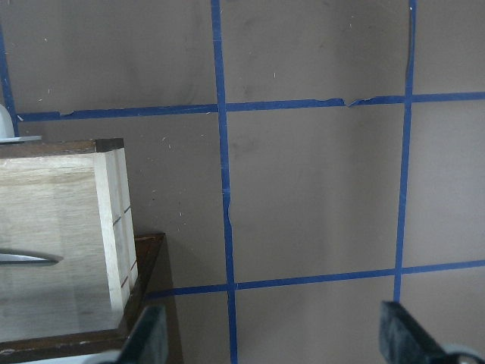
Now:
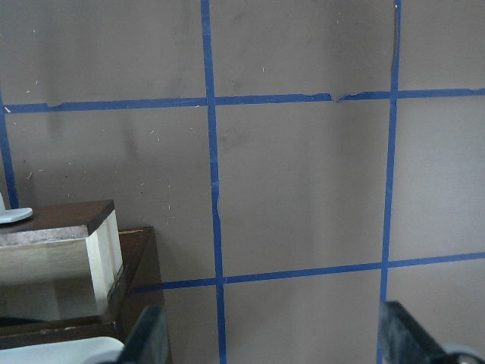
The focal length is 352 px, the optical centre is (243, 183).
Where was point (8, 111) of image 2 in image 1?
[21, 120]
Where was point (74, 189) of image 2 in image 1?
hidden
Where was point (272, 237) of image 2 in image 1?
[284, 244]
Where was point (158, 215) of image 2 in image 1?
[169, 222]
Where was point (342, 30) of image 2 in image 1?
[355, 34]
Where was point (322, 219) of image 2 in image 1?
[334, 225]
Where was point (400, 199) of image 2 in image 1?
[414, 204]
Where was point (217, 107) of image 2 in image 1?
[228, 113]
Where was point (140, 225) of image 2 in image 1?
[152, 232]
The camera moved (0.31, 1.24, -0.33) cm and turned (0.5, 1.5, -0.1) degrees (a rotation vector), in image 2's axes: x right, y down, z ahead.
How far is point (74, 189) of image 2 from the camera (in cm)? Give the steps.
In image 1: hidden, so can't triangulate
Estimated depth: about 43.2 cm
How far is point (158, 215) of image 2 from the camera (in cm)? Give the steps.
In image 1: (169, 222)
Lens distortion: small
Without the rotation = (169, 222) rotated by (-0.5, -1.5, 0.1) degrees = (159, 225)
Disparity in y = 225 - 215 = 10 px
Pixels from centre = 225 - 183 = 42 px
Depth = (focal length * move down - pixels from centre * move ahead) / disparity = (352 * 1.24 - 42 * (-0.33)) / 10 = (436.48 - (-13.86)) / 10 = 450.34 / 10 = 45.0 cm
